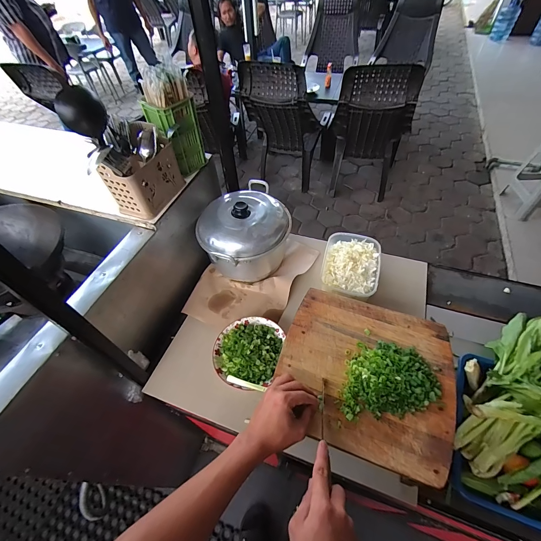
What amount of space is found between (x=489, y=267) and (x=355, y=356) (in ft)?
6.417

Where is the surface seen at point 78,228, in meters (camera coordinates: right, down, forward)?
(-0.843, -0.184, 1.261)

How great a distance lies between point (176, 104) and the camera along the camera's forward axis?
0.635m

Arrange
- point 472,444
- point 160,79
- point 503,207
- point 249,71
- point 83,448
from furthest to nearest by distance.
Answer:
point 503,207 > point 249,71 > point 83,448 > point 160,79 > point 472,444

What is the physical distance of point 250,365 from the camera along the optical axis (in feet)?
2.046

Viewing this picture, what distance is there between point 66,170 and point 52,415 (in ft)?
3.749

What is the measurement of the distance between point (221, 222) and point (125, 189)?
0.226 metres

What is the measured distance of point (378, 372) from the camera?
1.637 feet

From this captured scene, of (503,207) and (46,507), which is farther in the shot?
(503,207)

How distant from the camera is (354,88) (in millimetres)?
1734

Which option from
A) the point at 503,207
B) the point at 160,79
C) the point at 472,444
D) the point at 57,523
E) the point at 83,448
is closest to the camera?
the point at 472,444

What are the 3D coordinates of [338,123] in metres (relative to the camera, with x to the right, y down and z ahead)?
(0.476, -1.039, 2.018)

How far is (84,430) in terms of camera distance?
0.655m

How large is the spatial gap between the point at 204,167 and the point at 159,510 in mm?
729

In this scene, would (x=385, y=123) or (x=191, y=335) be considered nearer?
(x=191, y=335)

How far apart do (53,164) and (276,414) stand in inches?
54.37

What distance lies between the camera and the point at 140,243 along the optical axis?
0.636 metres

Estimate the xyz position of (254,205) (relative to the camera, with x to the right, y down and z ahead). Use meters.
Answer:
(-0.044, -0.175, 0.770)

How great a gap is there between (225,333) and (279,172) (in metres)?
2.428

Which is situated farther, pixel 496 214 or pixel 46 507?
pixel 496 214

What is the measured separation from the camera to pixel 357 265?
2.511 feet

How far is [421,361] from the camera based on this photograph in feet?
1.708

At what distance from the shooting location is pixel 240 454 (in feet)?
1.333
